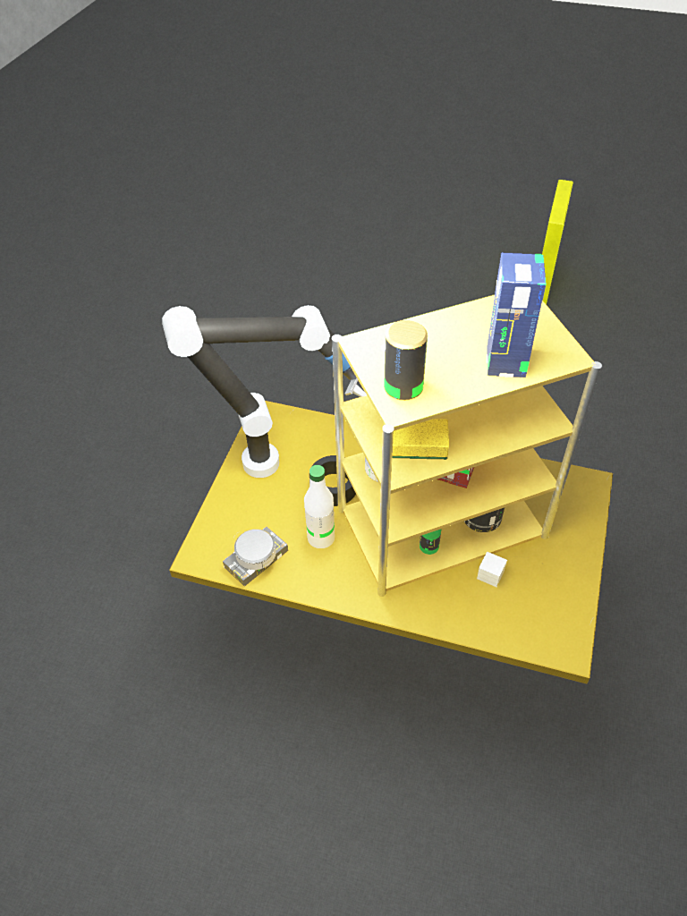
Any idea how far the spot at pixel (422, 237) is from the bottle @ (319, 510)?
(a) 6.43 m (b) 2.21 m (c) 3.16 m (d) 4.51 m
(b)
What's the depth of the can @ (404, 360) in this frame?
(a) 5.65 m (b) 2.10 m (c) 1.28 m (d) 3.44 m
(c)
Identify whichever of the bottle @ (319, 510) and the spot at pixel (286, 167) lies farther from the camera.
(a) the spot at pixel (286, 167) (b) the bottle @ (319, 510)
(a)
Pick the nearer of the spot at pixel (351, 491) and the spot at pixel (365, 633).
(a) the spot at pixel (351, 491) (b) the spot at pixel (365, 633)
(a)
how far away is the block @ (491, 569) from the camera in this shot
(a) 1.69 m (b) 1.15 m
(a)
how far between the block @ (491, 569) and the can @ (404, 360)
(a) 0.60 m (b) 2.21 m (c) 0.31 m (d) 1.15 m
(a)
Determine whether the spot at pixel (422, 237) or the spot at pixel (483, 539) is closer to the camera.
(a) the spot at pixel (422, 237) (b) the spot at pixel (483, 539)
(b)
